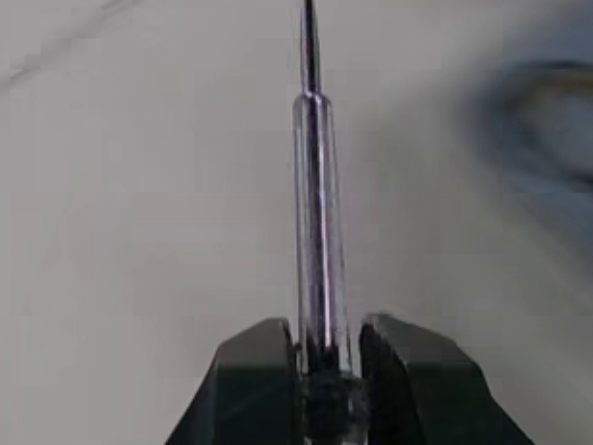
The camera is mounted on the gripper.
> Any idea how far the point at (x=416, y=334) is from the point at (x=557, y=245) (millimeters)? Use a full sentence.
The straight-line distance between the point at (x=416, y=334) and the point at (x=557, y=245) is 135 mm.
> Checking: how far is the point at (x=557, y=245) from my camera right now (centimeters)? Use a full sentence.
The estimated depth of the point at (x=557, y=245) from the camera is 20.9 cm.
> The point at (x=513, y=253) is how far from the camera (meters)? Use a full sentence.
The distance between the lens and the point at (x=513, y=253) is 0.210 m.
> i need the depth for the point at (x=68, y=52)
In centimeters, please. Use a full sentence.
From the lens, the point at (x=68, y=52) is about 26.4 cm away.
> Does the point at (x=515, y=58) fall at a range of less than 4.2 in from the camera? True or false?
False
